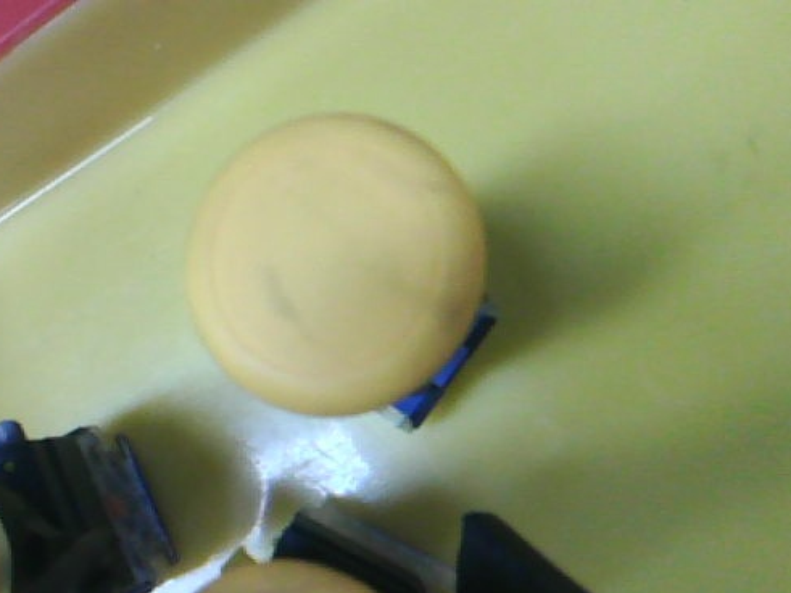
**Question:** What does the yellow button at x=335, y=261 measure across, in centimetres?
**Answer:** Measured across, the yellow button at x=335, y=261 comes to 3.7 centimetres.

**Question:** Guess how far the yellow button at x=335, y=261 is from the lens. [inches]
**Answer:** The yellow button at x=335, y=261 lies at roughly 3.8 inches from the camera.

